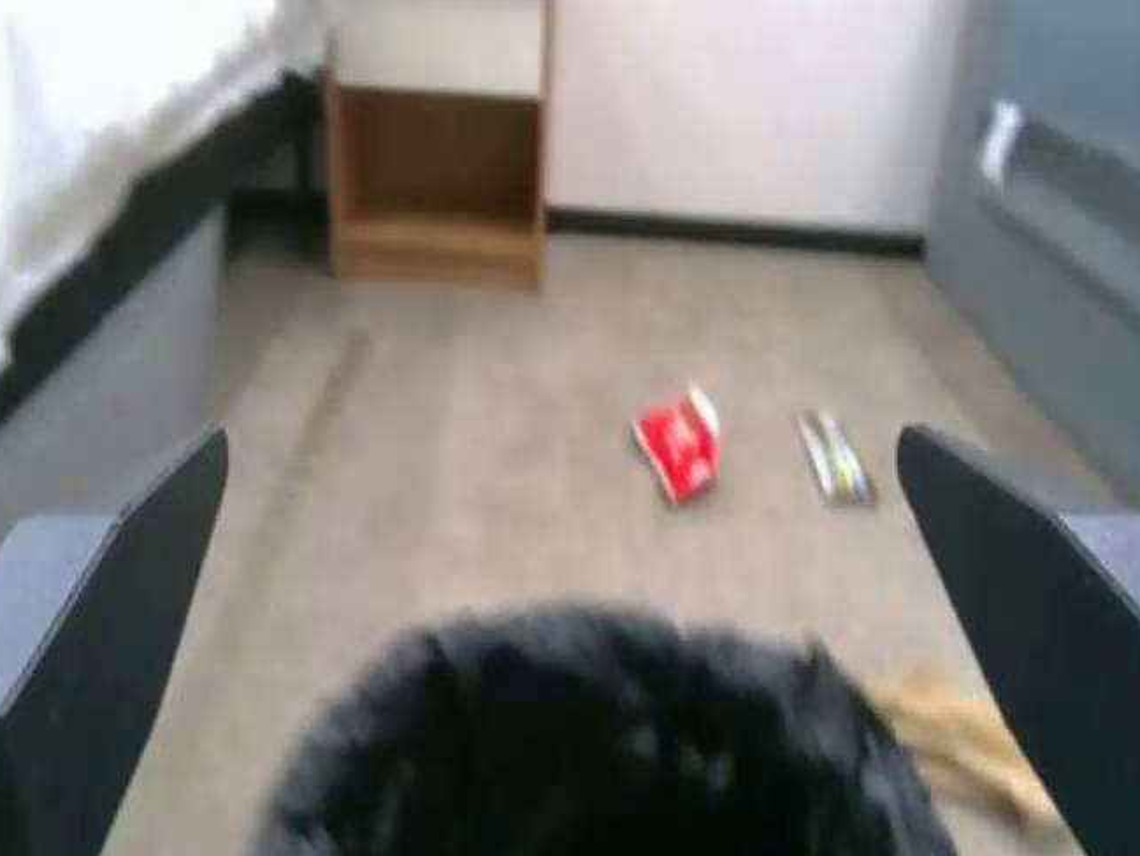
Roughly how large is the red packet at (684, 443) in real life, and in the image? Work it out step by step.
Actual span ≈ 11.7 cm
Edge pixels: (665, 407), (708, 485)
Span in the image = √((708 - 665)² + (485 - 407)²) = 89 px
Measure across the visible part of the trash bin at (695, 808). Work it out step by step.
Actual span ≈ 26.8 cm
Edge pixels: (269, 808), (931, 808)
Span in the image = 931 - 269 = 662 px
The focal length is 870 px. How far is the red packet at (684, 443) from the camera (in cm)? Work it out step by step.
Depth = focal length × actual span / span in the image = 870 × 11.7 / 89 = 114.4 cm
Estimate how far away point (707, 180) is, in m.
1.86
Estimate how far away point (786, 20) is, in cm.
173.9
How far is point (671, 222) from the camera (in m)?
1.89
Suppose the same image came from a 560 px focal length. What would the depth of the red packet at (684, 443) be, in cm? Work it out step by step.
Depth = focal length × actual span / span in the image = 560 × 11.7 / 89 = 73.6 cm
